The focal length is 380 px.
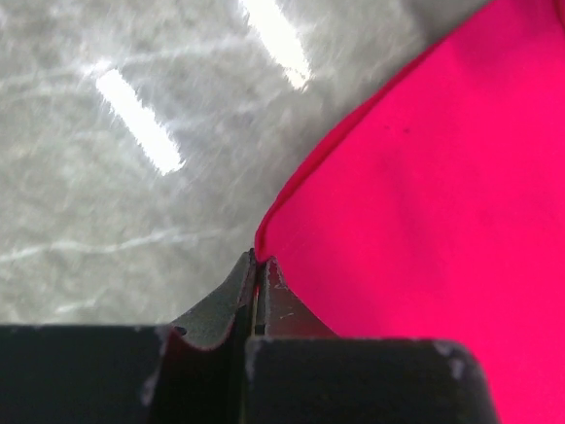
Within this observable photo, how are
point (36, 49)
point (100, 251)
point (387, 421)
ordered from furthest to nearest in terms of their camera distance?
point (100, 251) > point (36, 49) > point (387, 421)

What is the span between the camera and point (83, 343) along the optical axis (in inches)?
1.29

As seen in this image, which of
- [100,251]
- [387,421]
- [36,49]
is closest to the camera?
[387,421]

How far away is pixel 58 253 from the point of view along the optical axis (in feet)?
0.78

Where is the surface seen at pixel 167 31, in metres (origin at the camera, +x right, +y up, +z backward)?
(-0.061, 0.096, -0.202)

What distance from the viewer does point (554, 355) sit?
0.875 feet

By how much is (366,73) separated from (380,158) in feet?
0.16

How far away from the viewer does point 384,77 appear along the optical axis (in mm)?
219

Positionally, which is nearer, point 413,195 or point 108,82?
point 108,82

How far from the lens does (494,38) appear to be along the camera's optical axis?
212 millimetres

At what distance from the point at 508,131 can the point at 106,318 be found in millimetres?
281

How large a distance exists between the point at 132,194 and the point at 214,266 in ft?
0.22

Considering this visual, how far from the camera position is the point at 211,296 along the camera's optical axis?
0.10m

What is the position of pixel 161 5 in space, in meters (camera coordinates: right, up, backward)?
(-0.063, 0.108, -0.198)

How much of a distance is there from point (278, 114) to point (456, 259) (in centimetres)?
14.3

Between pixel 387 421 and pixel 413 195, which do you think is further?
pixel 413 195

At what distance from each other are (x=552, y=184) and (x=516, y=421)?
0.577 ft

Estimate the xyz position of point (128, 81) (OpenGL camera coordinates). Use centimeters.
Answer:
(-8.5, 7.2, -20.8)

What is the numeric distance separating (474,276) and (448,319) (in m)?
0.03

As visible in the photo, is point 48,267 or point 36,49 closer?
point 36,49

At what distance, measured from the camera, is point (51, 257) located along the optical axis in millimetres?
237

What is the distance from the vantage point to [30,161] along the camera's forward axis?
218mm

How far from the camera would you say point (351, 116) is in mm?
221
